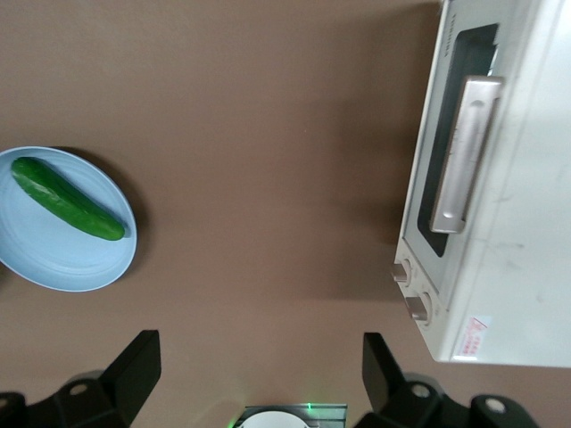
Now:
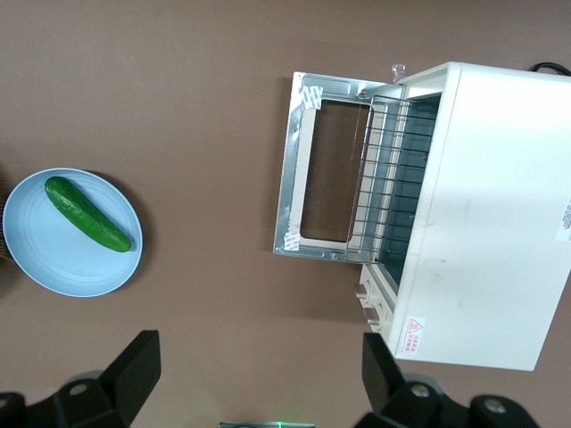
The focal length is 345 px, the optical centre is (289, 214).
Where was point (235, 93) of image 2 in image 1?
[229, 32]
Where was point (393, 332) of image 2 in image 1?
[449, 332]
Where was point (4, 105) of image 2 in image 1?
out of view
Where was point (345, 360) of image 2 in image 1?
hidden
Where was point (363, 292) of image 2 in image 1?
[402, 274]
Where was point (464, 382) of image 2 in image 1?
hidden
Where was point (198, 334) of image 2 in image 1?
[212, 322]
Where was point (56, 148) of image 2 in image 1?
[17, 122]
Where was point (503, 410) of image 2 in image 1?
on the gripper
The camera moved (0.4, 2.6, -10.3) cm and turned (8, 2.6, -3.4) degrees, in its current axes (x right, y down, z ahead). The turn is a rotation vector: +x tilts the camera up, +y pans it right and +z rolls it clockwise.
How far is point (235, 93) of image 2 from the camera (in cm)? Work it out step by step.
In image 1: (229, 32)
Lens distortion: small
With the camera's turn undone = (229, 32) rotated by (-8, -2.6, 3.4) degrees = (226, 85)
Parallax in x = 226 - 235 = -9 px, too small to triangulate
Estimated depth ≈ 54.0 cm
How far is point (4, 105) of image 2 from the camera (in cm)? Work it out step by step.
In image 1: out of view, so can't triangulate
Estimated depth ≈ 53.0 cm
